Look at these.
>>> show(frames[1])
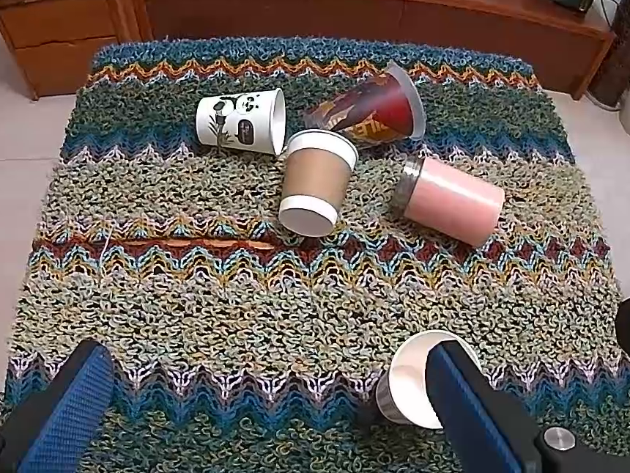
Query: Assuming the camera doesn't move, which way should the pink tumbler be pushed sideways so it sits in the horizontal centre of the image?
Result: left
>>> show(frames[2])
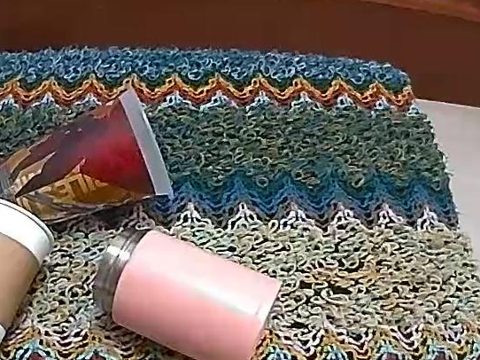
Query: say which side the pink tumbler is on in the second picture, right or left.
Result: left
